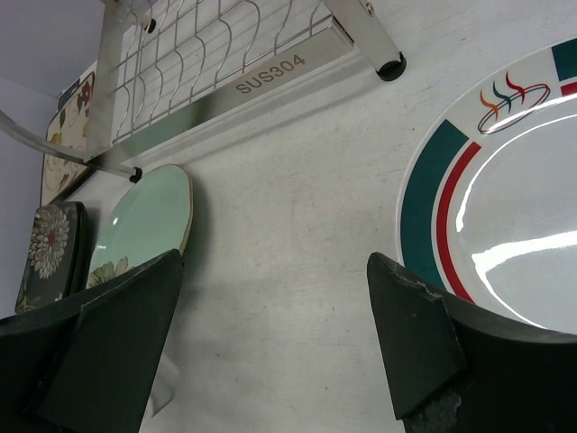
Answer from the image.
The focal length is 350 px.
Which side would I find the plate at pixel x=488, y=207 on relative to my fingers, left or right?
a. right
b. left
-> a. right
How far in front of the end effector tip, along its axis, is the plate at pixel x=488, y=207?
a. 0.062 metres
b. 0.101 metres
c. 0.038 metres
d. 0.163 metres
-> a. 0.062 metres
